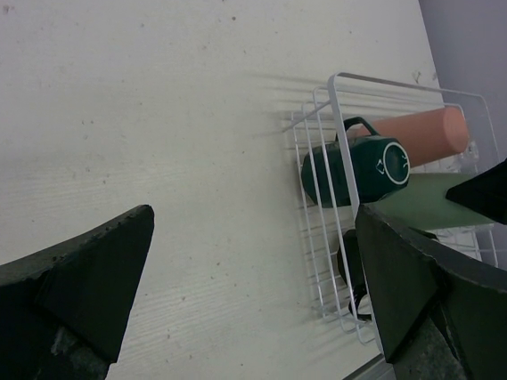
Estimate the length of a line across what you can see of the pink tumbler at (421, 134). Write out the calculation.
Physical span ≈ 6.5 cm
Opposite edges: (417, 113), (426, 162)
Apparent span = √((426 − 417)² + (162 − 113)²) = 50 px
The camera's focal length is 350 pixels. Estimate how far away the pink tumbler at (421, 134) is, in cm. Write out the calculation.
Distance from the camera = focal length × physical span / apparent span = 350 × 6.5 / 50 = 45.5 cm
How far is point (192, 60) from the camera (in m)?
0.406
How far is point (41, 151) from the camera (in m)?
0.298
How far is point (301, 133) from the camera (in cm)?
49.1
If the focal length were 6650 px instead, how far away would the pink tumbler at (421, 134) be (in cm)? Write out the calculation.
Distance from the camera = focal length × physical span / apparent span = 6650 × 6.5 / 50 = 864.5 cm
